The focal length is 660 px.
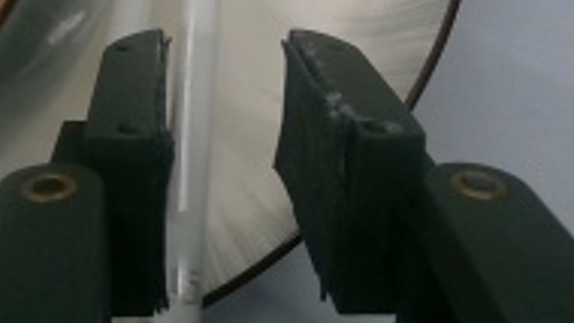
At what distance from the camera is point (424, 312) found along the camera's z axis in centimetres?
7.6

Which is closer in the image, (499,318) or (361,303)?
(499,318)

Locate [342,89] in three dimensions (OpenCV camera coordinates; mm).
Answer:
(7, -9, 85)

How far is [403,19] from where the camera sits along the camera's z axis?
0.121 metres

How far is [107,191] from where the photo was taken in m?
0.075

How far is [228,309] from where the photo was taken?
0.130m

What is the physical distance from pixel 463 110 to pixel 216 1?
0.191 ft

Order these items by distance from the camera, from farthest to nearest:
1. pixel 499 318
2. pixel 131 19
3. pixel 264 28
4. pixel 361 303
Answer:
pixel 264 28 → pixel 131 19 → pixel 361 303 → pixel 499 318

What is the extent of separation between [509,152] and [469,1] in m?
0.033

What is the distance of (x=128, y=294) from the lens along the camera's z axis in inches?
3.17

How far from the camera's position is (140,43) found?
97mm

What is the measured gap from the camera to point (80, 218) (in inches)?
2.63

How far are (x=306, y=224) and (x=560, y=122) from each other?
7.4cm

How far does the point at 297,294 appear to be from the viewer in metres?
0.131

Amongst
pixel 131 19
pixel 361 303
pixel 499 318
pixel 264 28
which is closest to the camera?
pixel 499 318

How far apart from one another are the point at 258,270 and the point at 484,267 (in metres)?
0.041

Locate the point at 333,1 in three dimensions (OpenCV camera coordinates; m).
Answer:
(0.009, -0.033, 0.134)

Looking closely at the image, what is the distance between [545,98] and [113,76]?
0.093m

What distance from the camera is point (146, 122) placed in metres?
0.077

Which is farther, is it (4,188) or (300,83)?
(300,83)

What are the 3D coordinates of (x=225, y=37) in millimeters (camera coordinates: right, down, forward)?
(-13, -25, 132)

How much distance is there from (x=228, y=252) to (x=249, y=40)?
2.01 inches
